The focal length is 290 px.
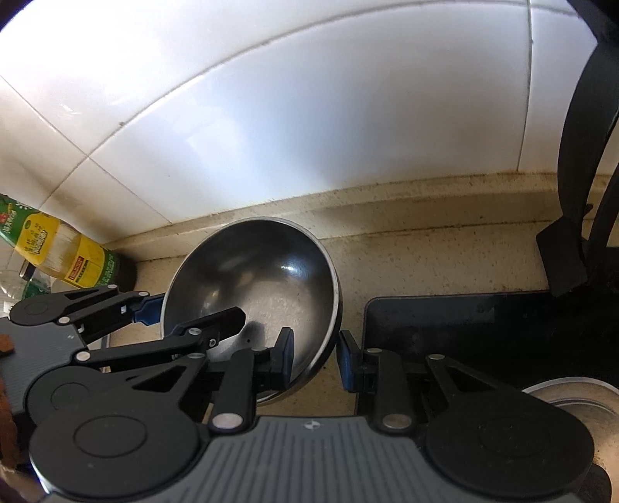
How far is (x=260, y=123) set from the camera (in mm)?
164

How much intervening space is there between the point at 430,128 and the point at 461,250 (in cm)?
9.8

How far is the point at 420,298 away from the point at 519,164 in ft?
0.409

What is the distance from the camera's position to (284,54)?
11.8cm

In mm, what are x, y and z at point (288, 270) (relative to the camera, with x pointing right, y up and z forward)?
(-14, -1, 172)

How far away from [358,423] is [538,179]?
0.208 m

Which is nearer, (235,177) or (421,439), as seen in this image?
(421,439)

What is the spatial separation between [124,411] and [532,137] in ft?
0.769

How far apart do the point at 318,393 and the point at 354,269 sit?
10.2 centimetres

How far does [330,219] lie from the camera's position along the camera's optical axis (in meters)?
0.230

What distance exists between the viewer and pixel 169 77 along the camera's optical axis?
12.9 cm

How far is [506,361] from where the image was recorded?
153mm

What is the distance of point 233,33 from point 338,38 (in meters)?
0.053

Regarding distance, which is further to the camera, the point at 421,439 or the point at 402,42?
the point at 402,42

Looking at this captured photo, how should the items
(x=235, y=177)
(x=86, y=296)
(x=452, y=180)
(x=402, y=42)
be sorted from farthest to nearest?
1. (x=235, y=177)
2. (x=452, y=180)
3. (x=86, y=296)
4. (x=402, y=42)

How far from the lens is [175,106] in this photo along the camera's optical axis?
0.150 meters

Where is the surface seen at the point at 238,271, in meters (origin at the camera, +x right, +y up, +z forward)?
(-0.048, -0.001, 0.185)

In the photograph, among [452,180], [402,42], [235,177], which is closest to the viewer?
[402,42]

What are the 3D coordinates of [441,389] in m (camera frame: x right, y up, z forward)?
(0.036, -0.033, 0.069)

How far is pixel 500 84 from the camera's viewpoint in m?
0.107

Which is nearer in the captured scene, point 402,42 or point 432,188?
point 402,42

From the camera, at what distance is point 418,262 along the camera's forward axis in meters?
0.213

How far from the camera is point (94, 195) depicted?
24.6cm
